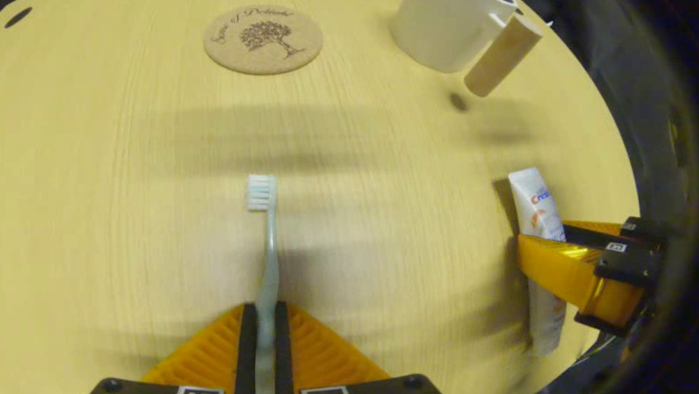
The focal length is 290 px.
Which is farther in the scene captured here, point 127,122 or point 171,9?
point 171,9

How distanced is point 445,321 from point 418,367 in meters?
0.041

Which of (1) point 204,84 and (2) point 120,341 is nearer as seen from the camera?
(2) point 120,341

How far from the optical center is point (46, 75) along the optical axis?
0.130 m

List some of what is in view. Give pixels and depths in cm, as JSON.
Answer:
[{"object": "pale green toothbrush", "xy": [270, 283], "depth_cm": 15.0}, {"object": "cup", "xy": [449, 13], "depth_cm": 16.9}, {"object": "wooden desktop", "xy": [66, 202], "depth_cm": 12.3}, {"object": "cork coaster", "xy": [263, 39], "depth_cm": 19.3}]

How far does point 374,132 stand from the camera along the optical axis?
7.81 inches

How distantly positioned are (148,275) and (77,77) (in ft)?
0.674

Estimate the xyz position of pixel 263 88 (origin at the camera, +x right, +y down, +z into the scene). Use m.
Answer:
(-0.057, -0.087, 0.184)

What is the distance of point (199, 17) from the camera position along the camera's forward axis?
18.7cm

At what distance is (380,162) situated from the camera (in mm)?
193

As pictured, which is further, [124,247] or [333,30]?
[333,30]

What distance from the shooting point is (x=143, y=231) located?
0.453 feet

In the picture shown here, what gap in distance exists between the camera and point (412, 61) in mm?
231

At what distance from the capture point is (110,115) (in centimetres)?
14.5

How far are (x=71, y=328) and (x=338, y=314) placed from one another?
18.1 cm

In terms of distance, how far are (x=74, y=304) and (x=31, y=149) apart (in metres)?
0.148

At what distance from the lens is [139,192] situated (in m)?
0.142

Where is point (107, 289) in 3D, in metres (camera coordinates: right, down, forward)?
(-0.142, 0.069, 0.121)
